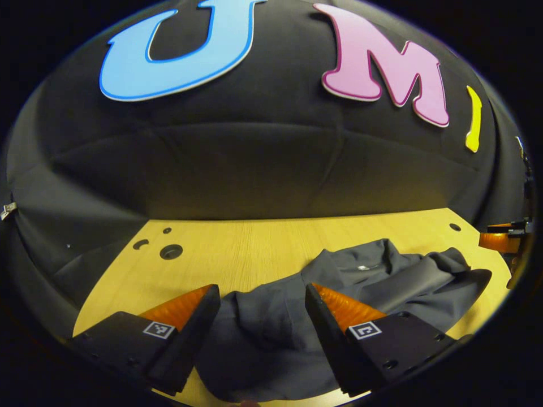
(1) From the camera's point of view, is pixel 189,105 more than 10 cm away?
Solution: yes
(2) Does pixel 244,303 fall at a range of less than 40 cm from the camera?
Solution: yes
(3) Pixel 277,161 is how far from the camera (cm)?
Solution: ~32.1 cm
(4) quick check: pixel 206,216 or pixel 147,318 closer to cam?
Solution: pixel 147,318
